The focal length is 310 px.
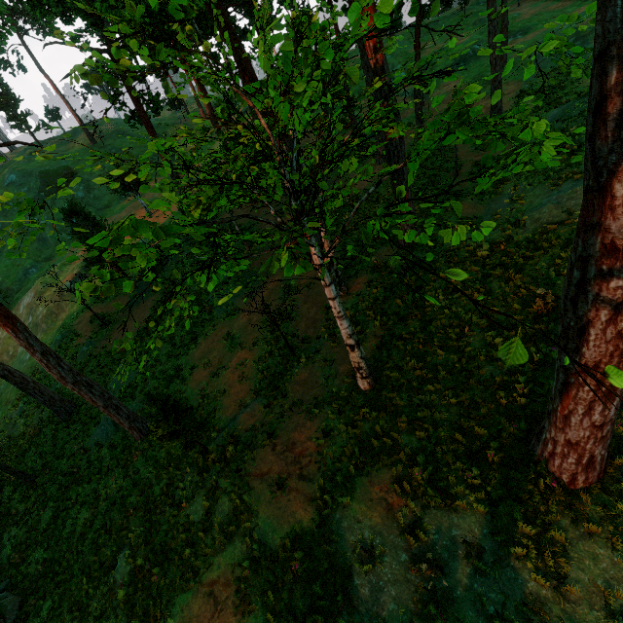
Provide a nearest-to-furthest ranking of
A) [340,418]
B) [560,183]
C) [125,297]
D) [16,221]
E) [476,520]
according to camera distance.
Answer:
[16,221] < [476,520] < [340,418] < [560,183] < [125,297]

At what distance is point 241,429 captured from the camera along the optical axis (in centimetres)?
1229

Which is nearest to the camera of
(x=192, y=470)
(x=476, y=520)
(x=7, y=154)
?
(x=476, y=520)

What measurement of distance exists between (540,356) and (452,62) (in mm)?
46262

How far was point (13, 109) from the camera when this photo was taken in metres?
58.2

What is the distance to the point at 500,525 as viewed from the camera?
6652 mm

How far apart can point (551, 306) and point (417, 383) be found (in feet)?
15.5

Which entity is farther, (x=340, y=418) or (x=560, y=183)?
(x=560, y=183)

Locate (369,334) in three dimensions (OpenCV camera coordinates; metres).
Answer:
(2.44, 0.97, 13.15)

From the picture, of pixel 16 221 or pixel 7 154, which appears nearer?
pixel 16 221

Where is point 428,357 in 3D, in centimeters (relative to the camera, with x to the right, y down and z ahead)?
(404, 159, 1072)

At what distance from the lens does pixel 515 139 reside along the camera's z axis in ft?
15.1

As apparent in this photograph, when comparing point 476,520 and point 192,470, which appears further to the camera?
point 192,470

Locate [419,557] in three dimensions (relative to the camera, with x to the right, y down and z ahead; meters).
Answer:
(2.49, 5.68, 7.20)

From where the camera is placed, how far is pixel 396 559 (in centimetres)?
734

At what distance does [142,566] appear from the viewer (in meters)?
10.2

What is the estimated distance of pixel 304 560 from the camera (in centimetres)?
800

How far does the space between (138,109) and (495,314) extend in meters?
26.8

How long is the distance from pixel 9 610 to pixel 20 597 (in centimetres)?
66

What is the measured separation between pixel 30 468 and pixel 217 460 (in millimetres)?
18798

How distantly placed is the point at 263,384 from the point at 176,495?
5195 millimetres

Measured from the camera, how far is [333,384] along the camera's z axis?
1199 centimetres

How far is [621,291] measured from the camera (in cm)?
374
